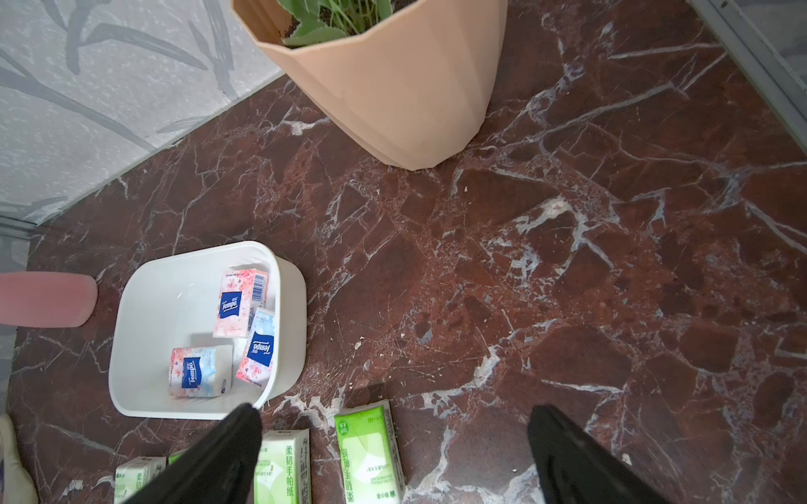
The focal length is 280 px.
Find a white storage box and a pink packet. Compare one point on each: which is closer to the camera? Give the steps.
White storage box: pixel (169, 300), depth ≈ 39.6 cm
Pink packet: pixel (242, 296), depth ≈ 33.5 cm
Compare the depths: 33.5 < 39.6
Closer: pink packet
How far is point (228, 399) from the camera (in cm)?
33.5
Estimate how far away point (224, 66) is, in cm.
44.6
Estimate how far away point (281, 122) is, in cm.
41.9
